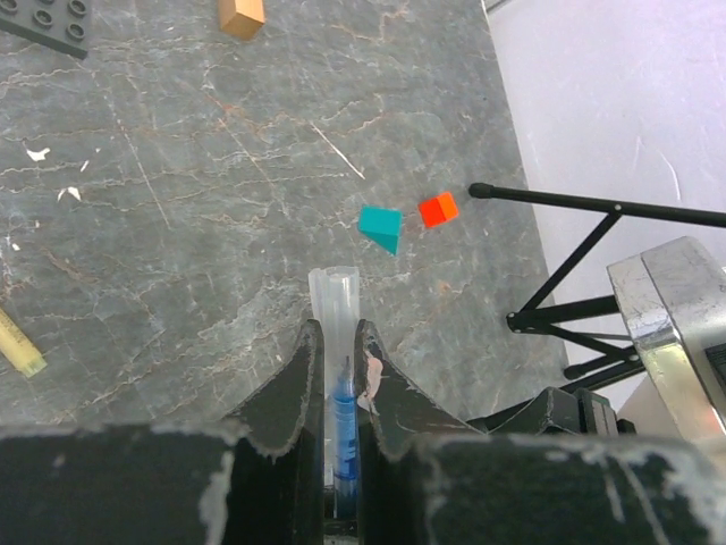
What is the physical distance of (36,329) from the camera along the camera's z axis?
23.2 cm

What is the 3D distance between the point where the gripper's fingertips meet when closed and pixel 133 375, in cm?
16.6

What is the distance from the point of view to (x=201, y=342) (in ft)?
0.96

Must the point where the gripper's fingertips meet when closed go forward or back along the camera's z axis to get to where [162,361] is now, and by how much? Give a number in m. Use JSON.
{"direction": "forward", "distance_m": 0.124}

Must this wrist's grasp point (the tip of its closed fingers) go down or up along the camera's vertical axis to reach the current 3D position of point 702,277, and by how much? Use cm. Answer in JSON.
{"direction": "up", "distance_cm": 1.8}

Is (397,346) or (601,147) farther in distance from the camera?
(601,147)

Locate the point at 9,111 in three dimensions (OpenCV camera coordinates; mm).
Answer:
(-182, -83, 245)

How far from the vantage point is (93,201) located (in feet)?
0.87

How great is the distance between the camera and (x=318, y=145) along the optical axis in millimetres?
403

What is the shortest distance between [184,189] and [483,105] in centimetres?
46.8

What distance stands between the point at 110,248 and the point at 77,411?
8.7 centimetres

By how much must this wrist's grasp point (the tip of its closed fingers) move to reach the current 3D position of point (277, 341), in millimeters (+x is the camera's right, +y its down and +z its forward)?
(-52, 28, 182)

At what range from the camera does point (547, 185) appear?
27.99 inches

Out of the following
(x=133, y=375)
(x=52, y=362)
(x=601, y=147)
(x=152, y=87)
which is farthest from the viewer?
(x=601, y=147)

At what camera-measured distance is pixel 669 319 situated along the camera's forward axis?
111 mm

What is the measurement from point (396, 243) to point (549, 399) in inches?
10.97

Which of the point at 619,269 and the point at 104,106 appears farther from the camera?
the point at 104,106

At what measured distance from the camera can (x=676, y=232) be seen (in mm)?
599

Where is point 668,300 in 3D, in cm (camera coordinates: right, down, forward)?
(7.1, 0.6, 11.5)

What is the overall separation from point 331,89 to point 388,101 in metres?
0.08

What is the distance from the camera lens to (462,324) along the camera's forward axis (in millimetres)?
495

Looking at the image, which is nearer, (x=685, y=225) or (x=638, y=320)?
(x=638, y=320)

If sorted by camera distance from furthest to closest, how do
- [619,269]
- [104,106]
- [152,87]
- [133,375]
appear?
[152,87] → [104,106] → [133,375] → [619,269]

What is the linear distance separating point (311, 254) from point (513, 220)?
0.35 metres

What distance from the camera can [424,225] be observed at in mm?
488

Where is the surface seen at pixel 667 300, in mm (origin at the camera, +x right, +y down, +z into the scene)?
(71, 6, 115)

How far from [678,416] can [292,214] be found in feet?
0.96
